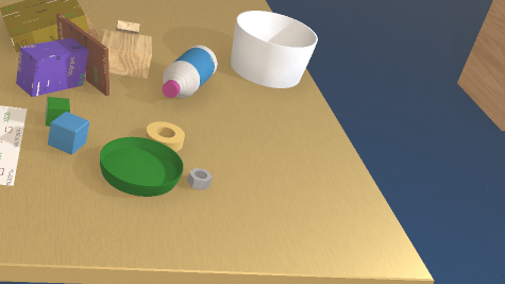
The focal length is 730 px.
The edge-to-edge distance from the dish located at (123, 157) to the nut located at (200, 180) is 0.011 m.
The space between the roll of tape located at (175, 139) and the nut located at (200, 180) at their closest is 0.067 m.
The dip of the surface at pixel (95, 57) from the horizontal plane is 77 deg.
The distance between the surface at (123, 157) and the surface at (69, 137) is 0.089 m.
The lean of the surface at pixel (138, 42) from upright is 90 deg.
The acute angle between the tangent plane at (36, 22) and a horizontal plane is 22 deg.
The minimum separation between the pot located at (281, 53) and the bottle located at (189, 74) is 0.076 m.
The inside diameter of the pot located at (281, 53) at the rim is 0.167 m.
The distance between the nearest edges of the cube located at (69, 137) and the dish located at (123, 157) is 0.039 m.
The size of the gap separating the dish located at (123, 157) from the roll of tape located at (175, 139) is 0.010 m.
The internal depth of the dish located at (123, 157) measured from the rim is 0.018 m.
